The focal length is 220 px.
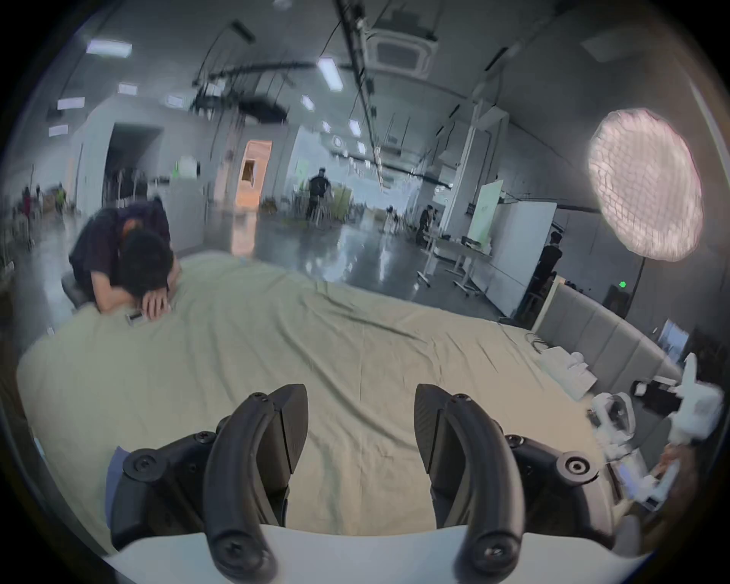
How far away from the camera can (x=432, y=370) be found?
573mm

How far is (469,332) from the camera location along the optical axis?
0.877 meters

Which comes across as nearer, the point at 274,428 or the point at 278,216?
the point at 274,428

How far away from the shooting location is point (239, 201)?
6207 millimetres

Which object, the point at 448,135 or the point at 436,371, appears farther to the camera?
the point at 448,135

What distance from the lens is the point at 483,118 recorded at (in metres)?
3.106

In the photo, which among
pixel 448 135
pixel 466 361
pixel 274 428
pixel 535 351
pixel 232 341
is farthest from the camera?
pixel 448 135

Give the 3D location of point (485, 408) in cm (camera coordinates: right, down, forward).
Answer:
(31.5, 30.4, 45.7)

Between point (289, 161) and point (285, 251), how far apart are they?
179.55 inches

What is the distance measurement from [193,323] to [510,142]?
790.2cm

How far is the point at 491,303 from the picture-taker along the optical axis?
3.285 meters

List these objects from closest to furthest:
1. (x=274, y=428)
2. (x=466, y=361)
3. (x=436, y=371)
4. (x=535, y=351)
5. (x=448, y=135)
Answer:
(x=274, y=428) < (x=436, y=371) < (x=466, y=361) < (x=535, y=351) < (x=448, y=135)

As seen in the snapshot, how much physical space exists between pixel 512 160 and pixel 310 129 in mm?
6596

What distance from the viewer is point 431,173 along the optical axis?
631.1 cm

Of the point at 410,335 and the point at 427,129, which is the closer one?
the point at 410,335

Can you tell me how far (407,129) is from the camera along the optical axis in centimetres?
569.4

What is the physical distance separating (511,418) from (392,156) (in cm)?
775.6

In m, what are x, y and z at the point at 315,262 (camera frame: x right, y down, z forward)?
(-0.677, -0.417, 2.891)

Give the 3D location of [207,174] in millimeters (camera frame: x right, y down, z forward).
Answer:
(-5039, -3781, 5010)

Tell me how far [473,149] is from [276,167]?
19.497 ft

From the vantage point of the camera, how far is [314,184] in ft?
18.597

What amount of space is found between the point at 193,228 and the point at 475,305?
388.7cm

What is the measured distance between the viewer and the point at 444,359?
25.15 inches
